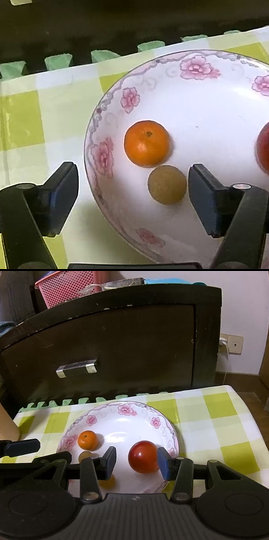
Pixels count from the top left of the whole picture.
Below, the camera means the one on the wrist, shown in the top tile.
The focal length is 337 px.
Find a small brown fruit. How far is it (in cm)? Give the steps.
Location: (167, 184)
Edge pixels: (167, 164), (167, 205)
Size in the image = 205 − 164 = 41 px
True size ≈ 2.7 cm
Distance = focal length × true size / size in the image = 337 × 2.7 / 41 = 22.2 cm
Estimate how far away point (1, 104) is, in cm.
28.4
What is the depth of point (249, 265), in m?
0.062
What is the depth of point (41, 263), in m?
0.064
